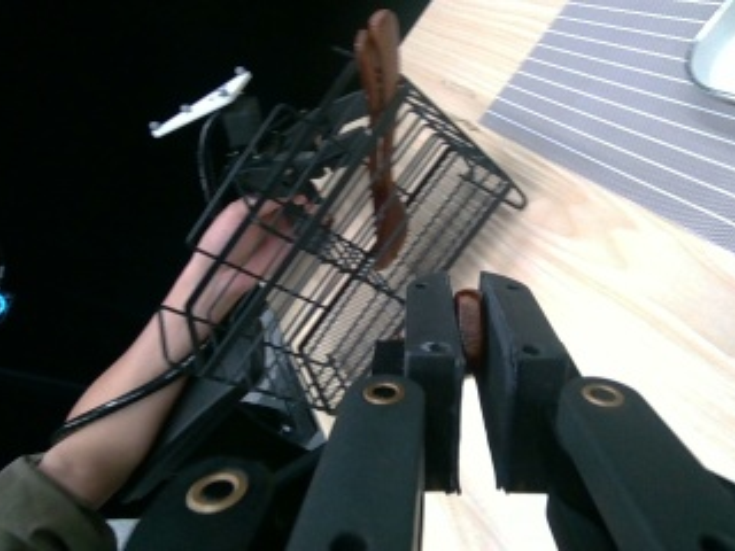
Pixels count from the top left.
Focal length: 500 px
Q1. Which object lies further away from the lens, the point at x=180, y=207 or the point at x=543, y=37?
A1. the point at x=180, y=207

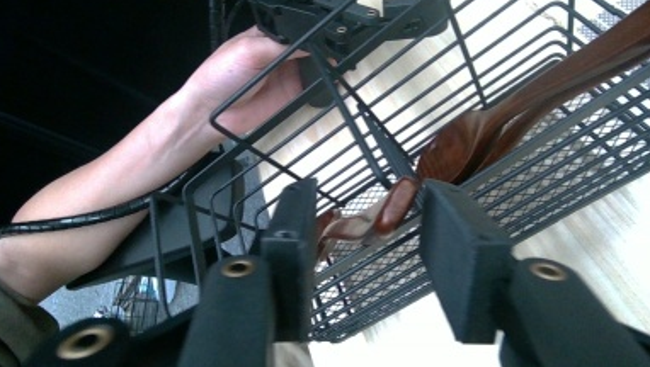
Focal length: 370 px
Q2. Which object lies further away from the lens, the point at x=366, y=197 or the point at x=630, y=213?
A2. the point at x=366, y=197

